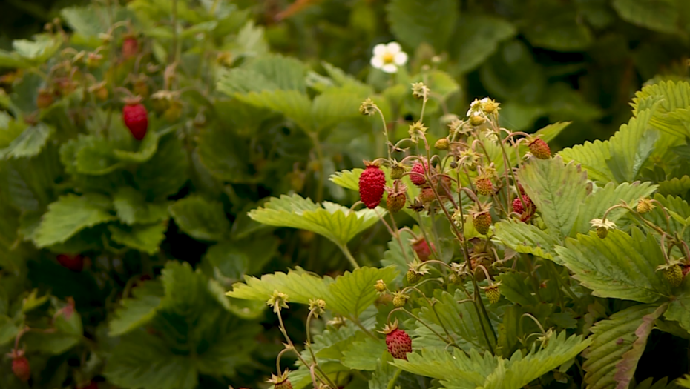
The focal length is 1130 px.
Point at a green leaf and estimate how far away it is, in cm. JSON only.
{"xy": [316, 217], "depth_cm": 46.9}
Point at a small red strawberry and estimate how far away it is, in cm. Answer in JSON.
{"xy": [372, 185], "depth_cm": 43.7}
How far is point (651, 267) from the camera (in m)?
0.40
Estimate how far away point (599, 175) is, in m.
0.45
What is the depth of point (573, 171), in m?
0.42
